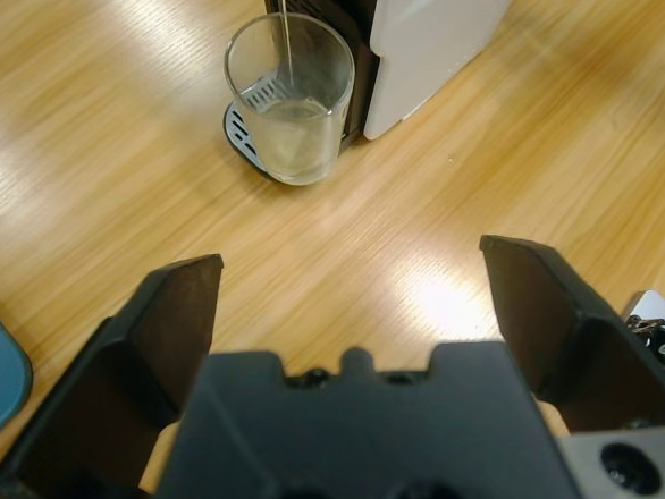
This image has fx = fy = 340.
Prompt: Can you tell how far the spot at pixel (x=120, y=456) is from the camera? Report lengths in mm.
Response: 70 mm.

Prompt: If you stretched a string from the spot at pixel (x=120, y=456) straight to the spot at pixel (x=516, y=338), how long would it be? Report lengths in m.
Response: 0.104 m.

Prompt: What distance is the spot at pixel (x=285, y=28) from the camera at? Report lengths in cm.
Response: 22.2 cm.

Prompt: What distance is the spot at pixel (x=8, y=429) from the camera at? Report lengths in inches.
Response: 9.1 in.

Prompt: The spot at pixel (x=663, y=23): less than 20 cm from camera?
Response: No.

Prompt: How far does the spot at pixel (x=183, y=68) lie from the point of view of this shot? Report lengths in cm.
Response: 32.2 cm.

